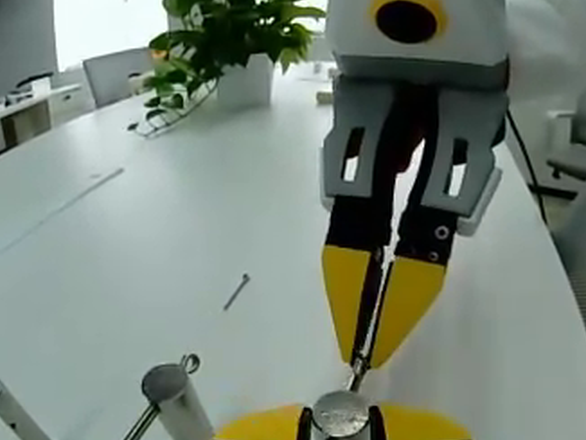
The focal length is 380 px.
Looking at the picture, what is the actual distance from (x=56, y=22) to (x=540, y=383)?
468.7 centimetres

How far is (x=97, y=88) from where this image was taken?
1439 millimetres

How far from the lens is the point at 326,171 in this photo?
0.168 meters

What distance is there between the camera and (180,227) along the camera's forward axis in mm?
373

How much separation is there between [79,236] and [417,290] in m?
0.368

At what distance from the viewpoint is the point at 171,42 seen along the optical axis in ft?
2.442

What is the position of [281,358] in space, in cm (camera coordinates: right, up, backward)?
(-0.8, -8.3, -22.0)

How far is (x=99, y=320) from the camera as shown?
0.833ft

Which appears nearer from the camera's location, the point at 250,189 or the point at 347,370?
the point at 347,370

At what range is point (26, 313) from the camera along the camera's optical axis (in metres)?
0.260

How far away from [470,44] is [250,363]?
0.665 feet

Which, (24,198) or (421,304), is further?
(24,198)

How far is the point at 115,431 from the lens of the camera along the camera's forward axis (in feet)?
0.564

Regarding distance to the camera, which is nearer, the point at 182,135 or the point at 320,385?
the point at 320,385

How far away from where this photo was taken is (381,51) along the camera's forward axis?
14.1cm

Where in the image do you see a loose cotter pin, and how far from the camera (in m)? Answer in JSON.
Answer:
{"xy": [239, 293], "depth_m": 0.277}

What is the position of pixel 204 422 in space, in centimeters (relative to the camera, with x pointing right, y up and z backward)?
(-4.0, -8.4, -14.2)

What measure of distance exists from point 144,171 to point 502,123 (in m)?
0.498
